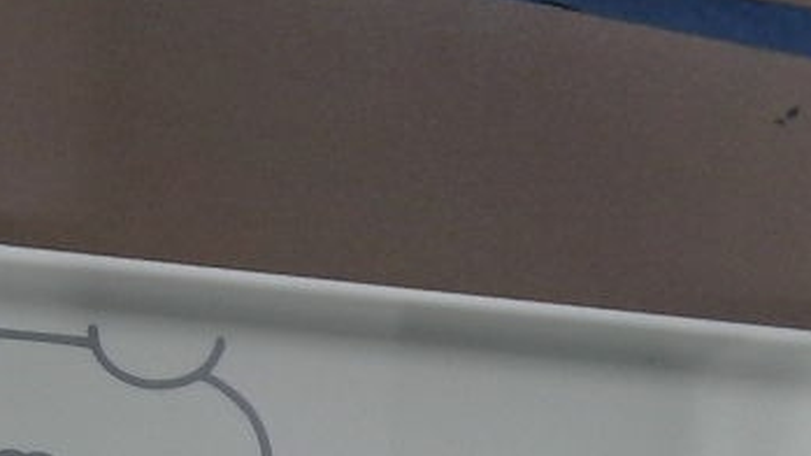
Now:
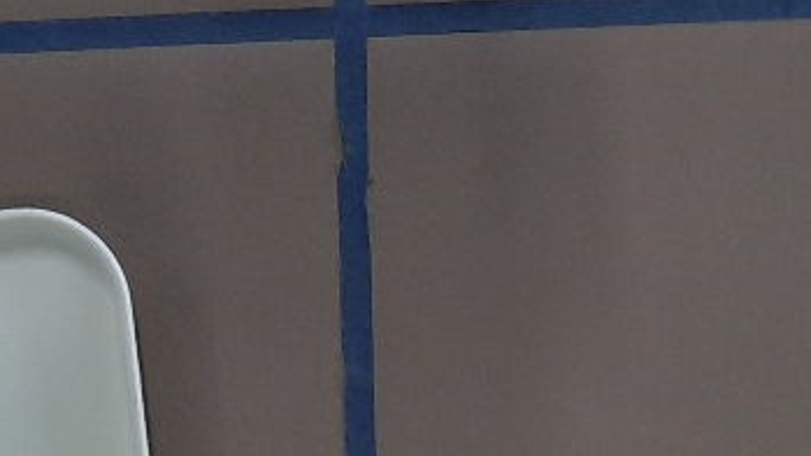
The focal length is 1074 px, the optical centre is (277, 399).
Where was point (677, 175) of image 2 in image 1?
out of view
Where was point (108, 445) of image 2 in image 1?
out of view
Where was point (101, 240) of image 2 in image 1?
out of view
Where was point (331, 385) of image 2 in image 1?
out of view
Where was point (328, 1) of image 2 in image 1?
out of view
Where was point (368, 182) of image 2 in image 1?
out of view
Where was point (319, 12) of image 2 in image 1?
out of view
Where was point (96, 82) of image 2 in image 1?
out of view
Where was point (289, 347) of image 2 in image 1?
out of view
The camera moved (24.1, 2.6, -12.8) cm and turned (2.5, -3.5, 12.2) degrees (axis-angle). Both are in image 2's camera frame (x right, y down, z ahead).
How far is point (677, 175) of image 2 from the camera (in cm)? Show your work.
Same point in image 1: out of view, so can't triangulate
Estimated depth ≈ 34.0 cm
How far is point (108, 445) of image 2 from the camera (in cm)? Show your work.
Same point in image 1: out of view, so can't triangulate
Estimated depth ≈ 34.6 cm
